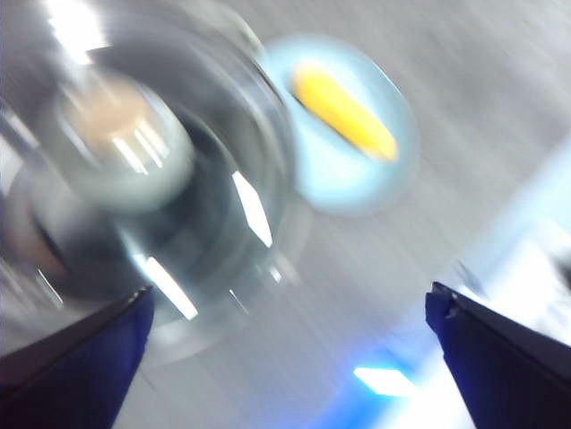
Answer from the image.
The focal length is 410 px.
Which is nearer to the camera, would you say: point 364,13 or the lid at pixel 116,134?
Answer:
lid at pixel 116,134
Which is nearer in depth, point 193,415 or point 417,302?
Answer:
point 193,415
Compute the depth of point 544,131 in camera coordinates. Report lengths in centimetres. Digits only.
Answer:
56.4
Need to know the nearer one: point 42,197 or point 142,168.
Answer:
point 142,168
What distance separates point 142,168 from the lid at pixel 116,134, in centimetres? Digits only.
Answer:
2.5
Any idea how far point 193,415 is from point 544,131, in centimetres? Digits only.
Answer:
63.7
From where this photo was taken, how far away is point 357,144, in centimetres? Digits only.
Answer:
45.4
What's the as-the-crow-flies distance from point 364,13 to point 357,144, in centimetres? Digits only.
Answer:
19.3
